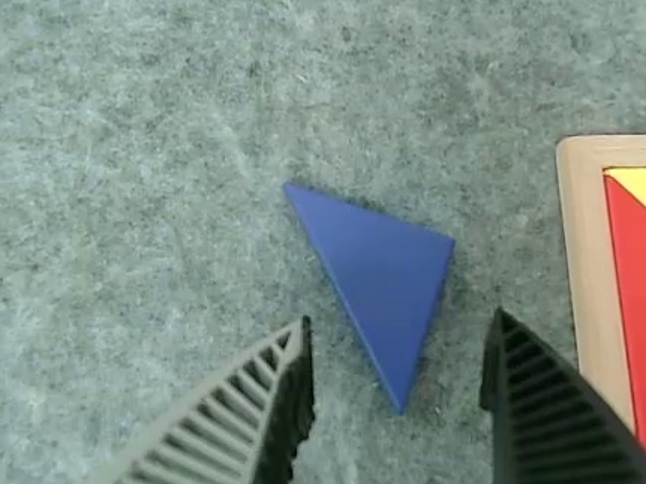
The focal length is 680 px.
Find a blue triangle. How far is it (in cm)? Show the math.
Pixel: (378, 276)
Opposite edges: (341, 299), (453, 241)
Apparent size = sqrt((453 - 341)^2 + (299 - 241)^2) = 126 px
Physical size ≈ 3.3 cm
Depth = focal length * physical size / apparent size = 680 * 3.3 / 126 = 17.8 cm
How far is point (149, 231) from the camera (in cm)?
17.9
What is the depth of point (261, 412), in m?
0.103
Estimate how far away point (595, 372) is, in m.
0.181
